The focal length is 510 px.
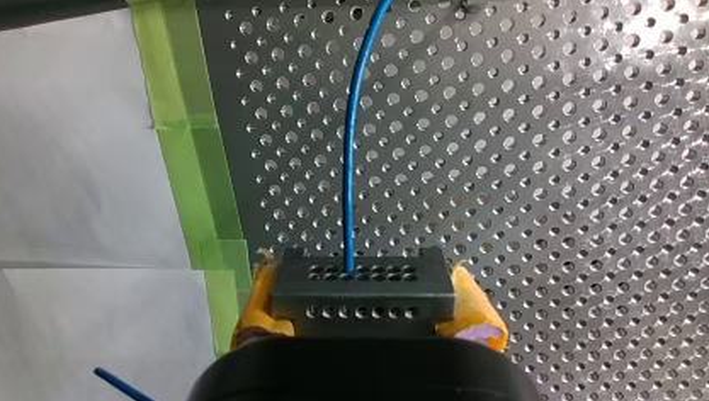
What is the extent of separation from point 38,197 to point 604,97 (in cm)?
45.2

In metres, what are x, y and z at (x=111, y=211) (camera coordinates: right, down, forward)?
(-0.203, 0.009, 0.428)

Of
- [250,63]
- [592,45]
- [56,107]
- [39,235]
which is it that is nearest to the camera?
[592,45]

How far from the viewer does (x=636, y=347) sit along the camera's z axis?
0.41 meters

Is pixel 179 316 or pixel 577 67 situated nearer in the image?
pixel 577 67

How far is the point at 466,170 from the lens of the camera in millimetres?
380

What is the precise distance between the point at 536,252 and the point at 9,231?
17.71 inches

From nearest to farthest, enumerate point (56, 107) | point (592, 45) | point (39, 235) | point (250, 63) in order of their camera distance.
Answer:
point (592, 45), point (250, 63), point (56, 107), point (39, 235)

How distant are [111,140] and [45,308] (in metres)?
0.19

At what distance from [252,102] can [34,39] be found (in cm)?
17.3

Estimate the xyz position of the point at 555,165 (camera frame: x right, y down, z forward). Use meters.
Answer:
(0.145, -0.025, 0.371)

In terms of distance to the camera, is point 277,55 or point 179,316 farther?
point 179,316

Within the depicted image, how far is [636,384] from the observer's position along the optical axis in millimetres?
416

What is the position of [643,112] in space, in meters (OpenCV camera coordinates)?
(0.201, -0.061, 0.360)

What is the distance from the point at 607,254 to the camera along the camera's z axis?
1.270 feet

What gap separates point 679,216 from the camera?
37.2 centimetres

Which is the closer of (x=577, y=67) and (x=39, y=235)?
(x=577, y=67)

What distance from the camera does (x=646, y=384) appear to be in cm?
41.5

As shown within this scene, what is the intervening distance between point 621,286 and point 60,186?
45.9 centimetres

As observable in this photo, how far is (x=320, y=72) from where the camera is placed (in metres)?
0.37

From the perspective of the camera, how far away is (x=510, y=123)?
1.202 ft

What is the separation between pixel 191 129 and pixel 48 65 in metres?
0.12

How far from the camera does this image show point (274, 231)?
41.4 centimetres
